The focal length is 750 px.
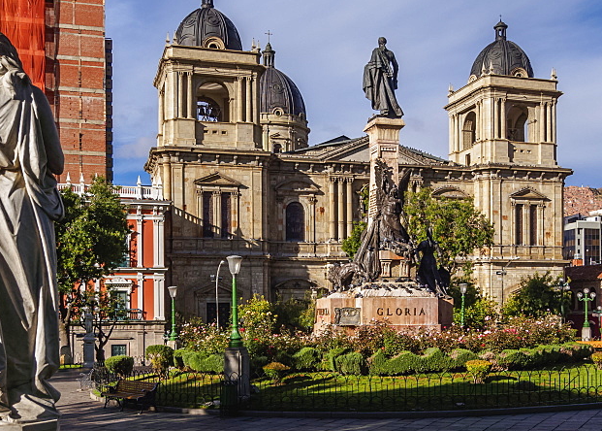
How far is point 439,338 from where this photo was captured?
19.3 meters

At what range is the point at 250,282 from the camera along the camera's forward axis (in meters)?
46.6

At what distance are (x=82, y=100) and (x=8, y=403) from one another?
3861cm

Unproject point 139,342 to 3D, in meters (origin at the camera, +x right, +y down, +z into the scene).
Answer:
(-8.75, 6.84, 40.46)

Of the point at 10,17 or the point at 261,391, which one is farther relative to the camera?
the point at 10,17

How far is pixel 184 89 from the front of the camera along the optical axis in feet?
155

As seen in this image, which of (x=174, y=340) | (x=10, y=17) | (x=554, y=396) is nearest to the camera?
(x=554, y=396)

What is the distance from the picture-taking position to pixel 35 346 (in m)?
3.51

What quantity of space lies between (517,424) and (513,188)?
42.9m

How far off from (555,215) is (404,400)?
42940mm

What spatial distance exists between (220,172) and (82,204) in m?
18.5

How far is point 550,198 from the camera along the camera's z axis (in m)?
53.9

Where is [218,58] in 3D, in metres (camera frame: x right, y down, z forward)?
(-5.16, -9.77, 48.06)

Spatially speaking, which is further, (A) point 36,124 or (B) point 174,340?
(B) point 174,340

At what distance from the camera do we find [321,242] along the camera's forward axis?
50210 millimetres

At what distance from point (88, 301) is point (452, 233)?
19194 mm

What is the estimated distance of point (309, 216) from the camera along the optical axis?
5070 centimetres

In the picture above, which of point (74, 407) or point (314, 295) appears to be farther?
point (314, 295)

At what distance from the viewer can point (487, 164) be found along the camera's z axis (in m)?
52.7

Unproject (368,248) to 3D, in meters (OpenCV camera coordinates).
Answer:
(2.09, 1.00, 23.18)

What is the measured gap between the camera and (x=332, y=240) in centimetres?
5031

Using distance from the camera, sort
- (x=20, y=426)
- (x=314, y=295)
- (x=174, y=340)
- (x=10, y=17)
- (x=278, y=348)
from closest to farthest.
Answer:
(x=20, y=426) → (x=278, y=348) → (x=174, y=340) → (x=10, y=17) → (x=314, y=295)

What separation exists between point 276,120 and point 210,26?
1350 cm
